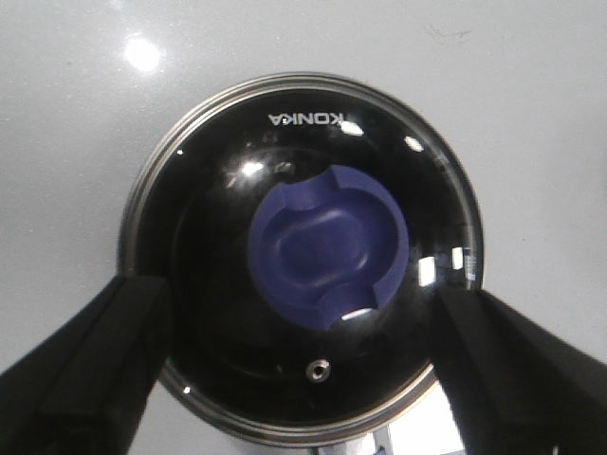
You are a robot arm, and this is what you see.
is the blue knob at column 329, row 239 thinner than 0.1 m across
Yes.
